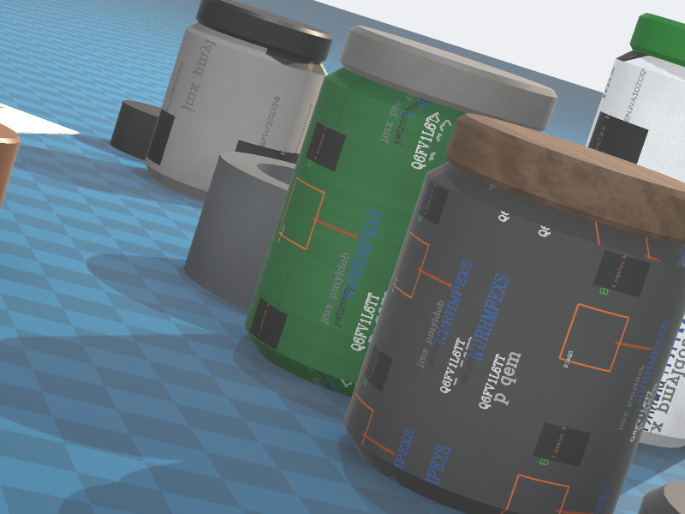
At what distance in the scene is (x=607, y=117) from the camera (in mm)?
719

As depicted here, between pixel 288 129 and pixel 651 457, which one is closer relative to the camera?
pixel 651 457

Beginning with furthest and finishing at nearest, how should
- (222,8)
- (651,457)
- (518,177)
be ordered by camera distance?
(222,8) → (651,457) → (518,177)

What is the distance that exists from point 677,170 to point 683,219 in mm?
165

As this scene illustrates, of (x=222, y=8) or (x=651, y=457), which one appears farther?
(x=222, y=8)

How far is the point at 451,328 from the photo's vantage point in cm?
53.3

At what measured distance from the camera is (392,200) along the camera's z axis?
62.1 cm

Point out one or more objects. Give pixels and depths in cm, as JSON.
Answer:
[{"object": "jar", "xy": [236, 92], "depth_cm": 94.7}]

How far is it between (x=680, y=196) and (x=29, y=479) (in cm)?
20.0

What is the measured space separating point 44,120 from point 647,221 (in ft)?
1.937

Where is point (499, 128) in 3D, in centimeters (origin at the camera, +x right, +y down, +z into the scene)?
(4.5, -3.6, 54.3)

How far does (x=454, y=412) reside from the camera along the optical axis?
532 millimetres

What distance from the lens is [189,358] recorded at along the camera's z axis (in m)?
0.616

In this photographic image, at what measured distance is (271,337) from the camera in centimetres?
64.2

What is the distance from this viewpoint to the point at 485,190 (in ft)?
1.750

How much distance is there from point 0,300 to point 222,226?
0.467 feet

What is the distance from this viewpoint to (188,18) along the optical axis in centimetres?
250.1

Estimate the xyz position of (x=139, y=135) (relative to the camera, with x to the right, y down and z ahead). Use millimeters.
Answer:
(-110, -66, 1037)
